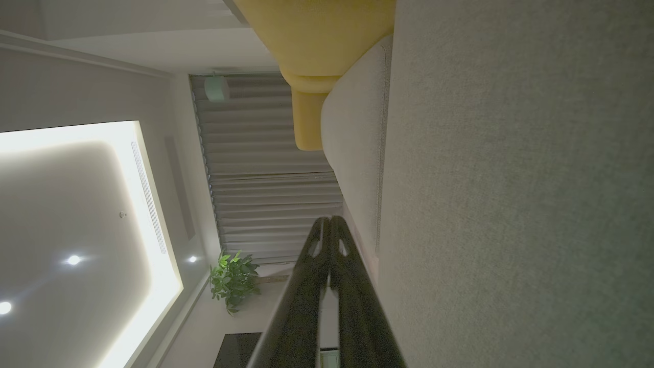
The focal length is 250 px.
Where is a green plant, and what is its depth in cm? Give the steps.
Pixel: (232, 278)
Endpoints: (212, 296), (252, 263)
Span in pixels = √((252 - 212)² + (296 - 263)²) = 52 px
Real span ≈ 69.0 cm
Distance = focal length · real span / span in pixels = 250 · 69.0 / 52 = 331.7 cm
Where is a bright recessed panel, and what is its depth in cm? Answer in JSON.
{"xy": [77, 204], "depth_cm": 193.3}
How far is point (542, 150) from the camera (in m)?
0.12
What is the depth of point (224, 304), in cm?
343.3
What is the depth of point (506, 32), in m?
0.14
